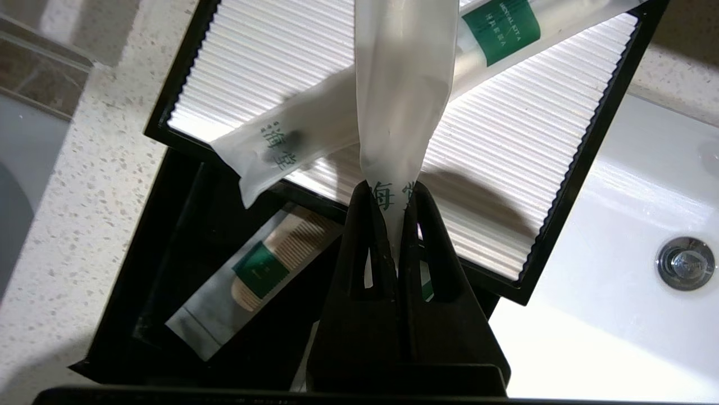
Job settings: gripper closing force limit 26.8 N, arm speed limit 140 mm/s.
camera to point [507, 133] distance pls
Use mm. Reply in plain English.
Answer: The estimated depth of point [507, 133] from the camera is 182 mm.
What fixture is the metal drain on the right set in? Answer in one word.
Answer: Sink
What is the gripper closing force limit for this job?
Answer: 26.8 N
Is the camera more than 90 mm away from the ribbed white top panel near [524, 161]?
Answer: yep
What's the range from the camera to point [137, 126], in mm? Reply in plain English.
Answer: Point [137, 126] has a depth from the camera of 260 mm.
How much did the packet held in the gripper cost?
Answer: The photo can't show that.
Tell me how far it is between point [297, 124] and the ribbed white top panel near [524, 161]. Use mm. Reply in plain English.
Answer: The real-world distance between point [297, 124] and the ribbed white top panel near [524, 161] is approximately 114 mm.
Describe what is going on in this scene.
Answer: A black gripper is holding a long, pale packet with dark green characters printed on it, above a white ribbed surface with a black frame. Another similar packet lies on the ribbed surface, and more are in the black container below it. Around them are a speckled pale counter and a white sink with a metal drain.
